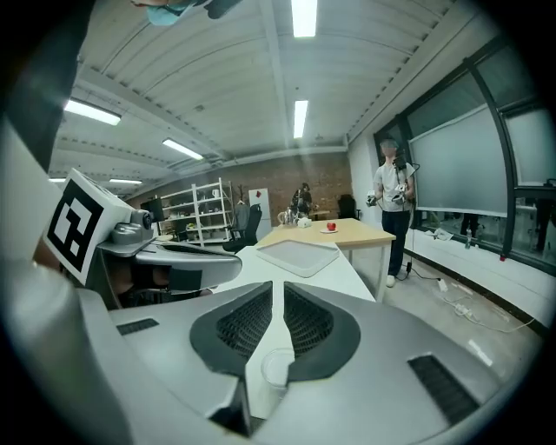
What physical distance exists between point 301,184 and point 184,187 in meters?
4.204

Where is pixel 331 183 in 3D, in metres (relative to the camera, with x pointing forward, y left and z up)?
(3.706, -1.616, 1.067)

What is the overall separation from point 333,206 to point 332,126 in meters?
2.202

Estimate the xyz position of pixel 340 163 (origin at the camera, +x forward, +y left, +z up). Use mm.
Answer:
(3603, -1932, 1692)

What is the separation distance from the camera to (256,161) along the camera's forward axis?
3.821 m

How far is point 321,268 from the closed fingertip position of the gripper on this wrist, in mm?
429

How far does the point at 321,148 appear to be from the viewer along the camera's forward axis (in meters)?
3.318

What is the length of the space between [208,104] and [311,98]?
1757 mm

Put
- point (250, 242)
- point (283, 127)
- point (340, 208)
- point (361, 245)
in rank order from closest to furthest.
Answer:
point (361, 245), point (250, 242), point (283, 127), point (340, 208)

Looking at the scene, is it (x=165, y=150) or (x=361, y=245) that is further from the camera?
(x=165, y=150)

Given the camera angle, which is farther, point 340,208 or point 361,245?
point 340,208

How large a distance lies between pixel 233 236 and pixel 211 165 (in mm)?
2788

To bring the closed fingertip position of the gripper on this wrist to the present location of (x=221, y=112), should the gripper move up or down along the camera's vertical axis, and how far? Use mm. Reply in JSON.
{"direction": "up", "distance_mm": 2009}

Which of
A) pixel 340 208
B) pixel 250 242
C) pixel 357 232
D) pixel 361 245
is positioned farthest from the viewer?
pixel 340 208

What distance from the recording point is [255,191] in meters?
3.412

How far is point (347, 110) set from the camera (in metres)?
2.059

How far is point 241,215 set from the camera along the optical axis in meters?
3.550

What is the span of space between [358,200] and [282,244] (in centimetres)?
349.6

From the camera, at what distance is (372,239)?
742mm

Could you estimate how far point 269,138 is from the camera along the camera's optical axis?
3190 mm

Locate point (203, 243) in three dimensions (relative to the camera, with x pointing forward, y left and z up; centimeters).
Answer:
(392.6, 240.4, -79.7)

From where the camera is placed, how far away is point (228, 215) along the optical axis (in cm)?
407.4

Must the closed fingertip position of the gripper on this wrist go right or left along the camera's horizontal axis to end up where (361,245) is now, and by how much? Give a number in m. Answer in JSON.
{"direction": "right", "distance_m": 0.557}

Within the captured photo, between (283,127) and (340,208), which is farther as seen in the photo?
(340,208)

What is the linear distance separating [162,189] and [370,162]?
7207 millimetres

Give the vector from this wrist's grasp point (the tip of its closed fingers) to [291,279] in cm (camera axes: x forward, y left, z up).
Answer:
(33.5, -5.7, -16.0)

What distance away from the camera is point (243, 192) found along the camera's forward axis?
13.295 ft
